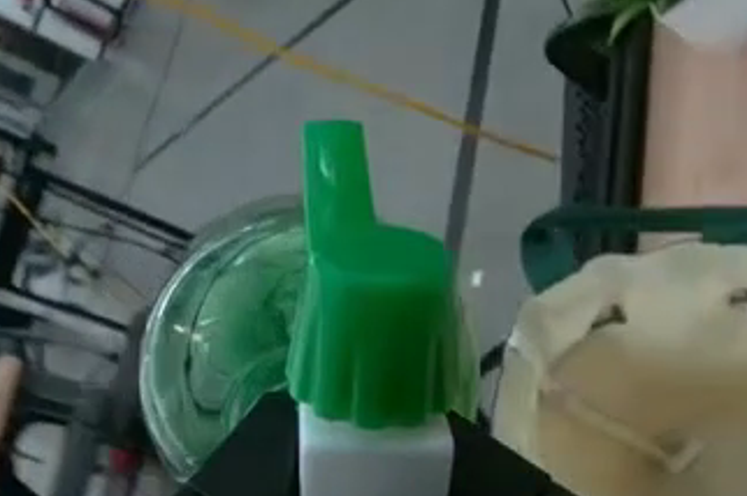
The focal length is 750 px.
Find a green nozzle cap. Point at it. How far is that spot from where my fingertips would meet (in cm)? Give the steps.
Where the fingertips would meet: at (333, 416), depth ≈ 11.0 cm
Green nozzle cap: at (374, 351), depth ≈ 7.5 cm
Forward = object depth - fingertip depth = 7.5 - 11.0 = -3.5 cm
Right of the fingertips ≈ 0.1 cm
Down from the fingertips ≈ -1.3 cm
Distance = √(forward² + right² + down²) = √((-3.5)² + 0.1² + (-1.3)²) = 3.7 cm
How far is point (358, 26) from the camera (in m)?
3.03
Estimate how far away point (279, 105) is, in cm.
346.4
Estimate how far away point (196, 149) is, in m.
4.27
